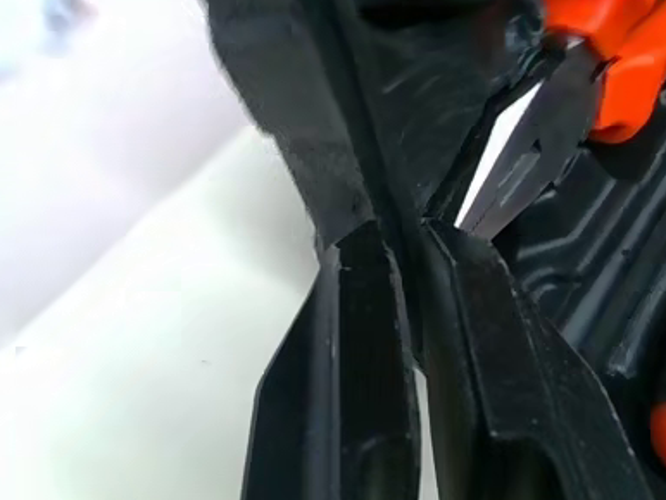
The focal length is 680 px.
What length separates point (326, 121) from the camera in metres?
0.088

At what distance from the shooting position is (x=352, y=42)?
3.22 inches

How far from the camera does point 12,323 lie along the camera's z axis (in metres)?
0.201

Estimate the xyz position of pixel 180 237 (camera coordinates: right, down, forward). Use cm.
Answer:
(-4.4, -0.4, 19.7)

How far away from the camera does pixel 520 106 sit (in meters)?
0.115

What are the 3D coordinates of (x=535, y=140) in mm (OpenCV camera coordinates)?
(36, -20, 120)

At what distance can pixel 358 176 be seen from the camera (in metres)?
0.091

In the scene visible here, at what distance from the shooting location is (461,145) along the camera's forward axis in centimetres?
11.4

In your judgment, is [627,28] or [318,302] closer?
[318,302]

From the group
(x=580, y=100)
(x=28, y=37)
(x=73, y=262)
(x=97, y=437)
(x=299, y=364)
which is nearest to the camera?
(x=299, y=364)

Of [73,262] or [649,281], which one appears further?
[73,262]

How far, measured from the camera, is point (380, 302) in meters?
0.074

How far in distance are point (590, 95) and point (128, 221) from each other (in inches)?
5.67

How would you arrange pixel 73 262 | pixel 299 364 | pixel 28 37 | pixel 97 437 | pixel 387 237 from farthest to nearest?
pixel 28 37 → pixel 73 262 → pixel 97 437 → pixel 387 237 → pixel 299 364

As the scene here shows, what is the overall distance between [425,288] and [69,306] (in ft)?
0.464

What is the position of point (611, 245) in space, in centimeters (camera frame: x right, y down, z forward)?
(5.6, -0.1, 13.5)

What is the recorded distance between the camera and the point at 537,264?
13.1 centimetres

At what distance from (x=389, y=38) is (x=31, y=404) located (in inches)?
5.37

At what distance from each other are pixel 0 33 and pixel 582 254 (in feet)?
1.056

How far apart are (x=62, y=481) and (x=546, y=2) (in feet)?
0.483

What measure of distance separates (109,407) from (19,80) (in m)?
0.210

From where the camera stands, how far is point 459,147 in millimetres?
114

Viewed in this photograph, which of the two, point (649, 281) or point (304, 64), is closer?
point (304, 64)
